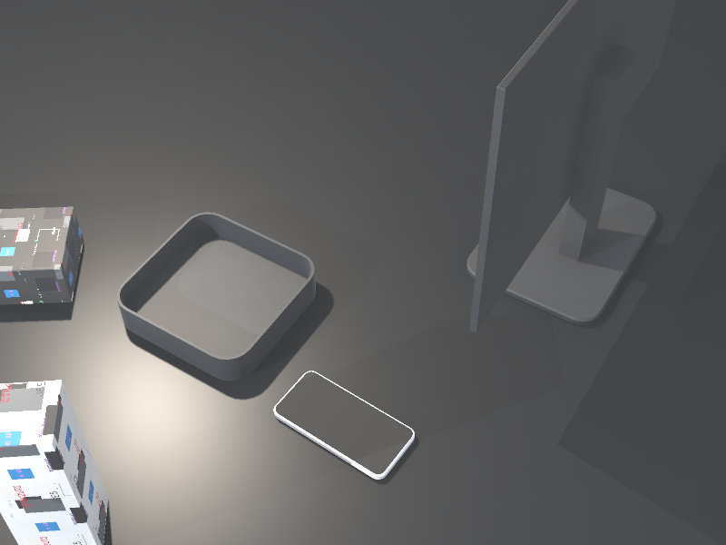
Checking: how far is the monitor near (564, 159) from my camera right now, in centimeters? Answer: 108.1 cm
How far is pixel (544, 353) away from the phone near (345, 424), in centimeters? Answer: 24.1 cm
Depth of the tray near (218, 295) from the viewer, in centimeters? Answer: 121.2 cm
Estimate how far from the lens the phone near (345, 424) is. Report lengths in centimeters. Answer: 108.8 cm
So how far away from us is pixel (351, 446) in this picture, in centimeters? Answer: 107.0 cm
